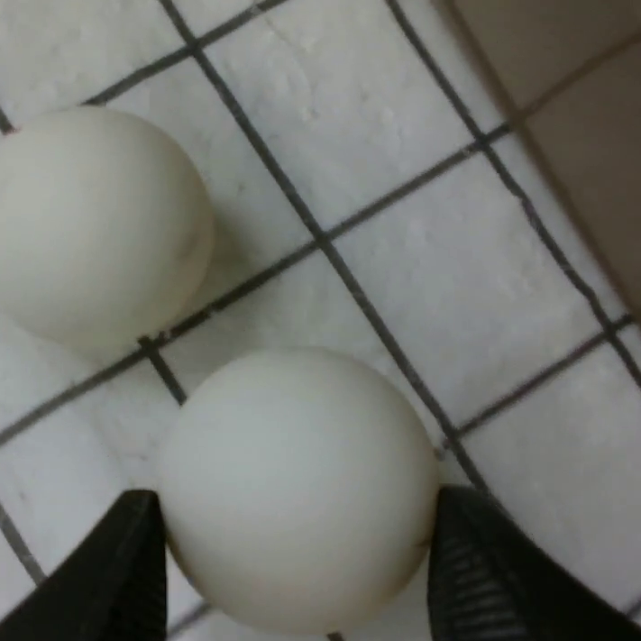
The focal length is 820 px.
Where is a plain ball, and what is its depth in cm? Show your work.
Location: (297, 474)
Endpoints: (158, 491), (436, 491)
Size in pixels = 436 - 158 = 278 px
True size ≈ 4.0 cm
Distance = focal length · true size / size in pixels = 820 · 4.0 / 278 = 11.8 cm
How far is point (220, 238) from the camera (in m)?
0.158
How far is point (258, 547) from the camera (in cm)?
10.8
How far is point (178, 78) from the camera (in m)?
0.160
